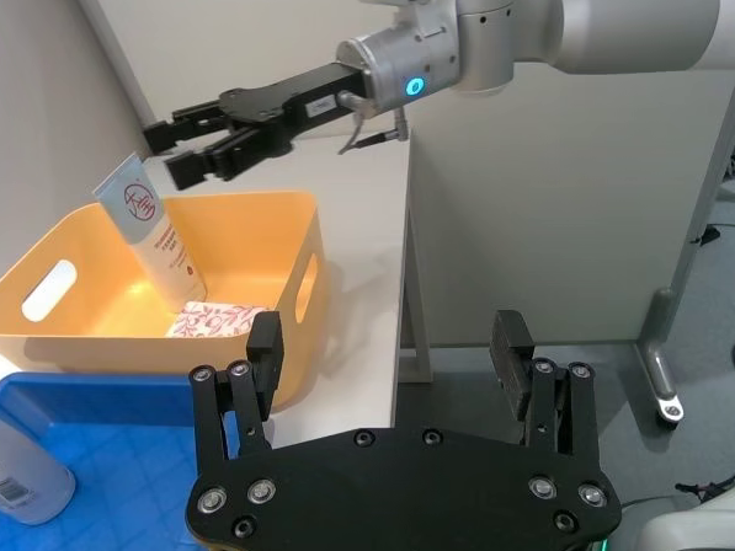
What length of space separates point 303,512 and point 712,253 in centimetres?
171.0

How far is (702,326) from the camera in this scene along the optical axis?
4.040ft

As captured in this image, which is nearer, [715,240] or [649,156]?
[649,156]

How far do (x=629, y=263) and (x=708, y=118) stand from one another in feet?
1.018

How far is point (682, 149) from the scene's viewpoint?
0.808 meters

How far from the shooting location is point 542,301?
1076 mm

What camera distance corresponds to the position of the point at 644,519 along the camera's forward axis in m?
0.895

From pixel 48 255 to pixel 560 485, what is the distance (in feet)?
1.613

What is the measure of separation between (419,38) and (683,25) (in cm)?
19.9

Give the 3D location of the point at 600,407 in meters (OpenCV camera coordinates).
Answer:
(0.528, 0.300, 1.089)

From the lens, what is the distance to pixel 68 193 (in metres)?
0.736

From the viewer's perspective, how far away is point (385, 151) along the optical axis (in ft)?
2.727

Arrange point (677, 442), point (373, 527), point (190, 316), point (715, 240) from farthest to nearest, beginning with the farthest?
point (715, 240) > point (677, 442) > point (190, 316) > point (373, 527)

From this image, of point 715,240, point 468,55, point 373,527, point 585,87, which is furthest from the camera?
point 715,240

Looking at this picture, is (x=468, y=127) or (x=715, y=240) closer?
(x=468, y=127)

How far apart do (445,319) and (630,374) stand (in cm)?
46.3

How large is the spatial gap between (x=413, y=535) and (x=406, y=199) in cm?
62.7

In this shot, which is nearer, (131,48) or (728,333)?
(131,48)

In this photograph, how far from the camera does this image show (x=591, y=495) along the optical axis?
0.110 m

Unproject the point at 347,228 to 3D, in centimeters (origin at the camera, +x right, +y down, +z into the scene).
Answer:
(-2.7, -6.5, 67.2)

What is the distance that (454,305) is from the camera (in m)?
1.118

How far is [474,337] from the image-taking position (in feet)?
3.874

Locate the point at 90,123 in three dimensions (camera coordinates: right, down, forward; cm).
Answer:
(-45.5, -24.9, 78.9)
